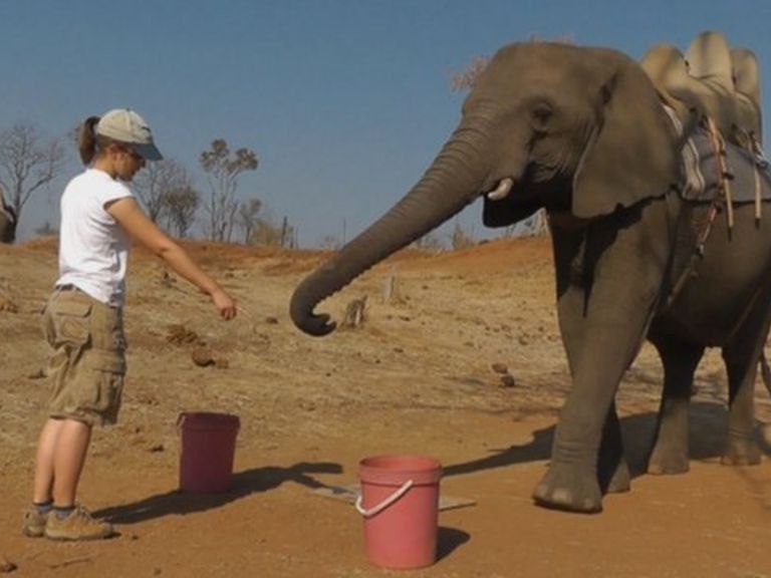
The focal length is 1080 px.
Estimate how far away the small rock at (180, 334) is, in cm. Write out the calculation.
Edges: (165, 337), (199, 337)
Actual size ≈ 34.6 cm
Apparent size = 199 − 165 = 34 px
Distance = focal length × actual size / apparent size = 1080 × 34.6 / 34 = 1099.1 cm
